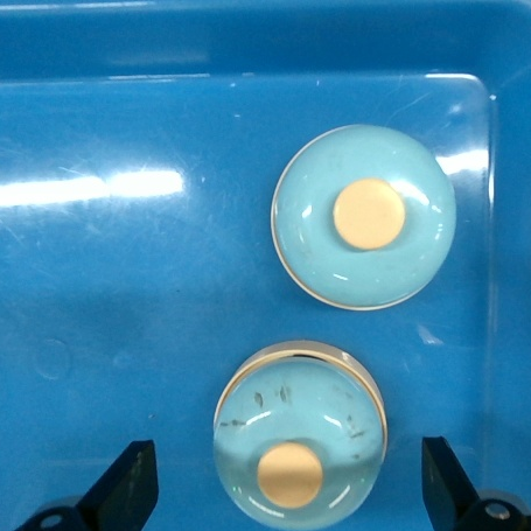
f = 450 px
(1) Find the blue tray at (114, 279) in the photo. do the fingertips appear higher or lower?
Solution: Lower.
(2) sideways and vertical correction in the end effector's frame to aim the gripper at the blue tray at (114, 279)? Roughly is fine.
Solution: Left: 69 mm / up: 59 mm.
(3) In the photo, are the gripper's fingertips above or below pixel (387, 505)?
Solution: Above.
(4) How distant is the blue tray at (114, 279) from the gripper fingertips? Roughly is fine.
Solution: ~92 mm.
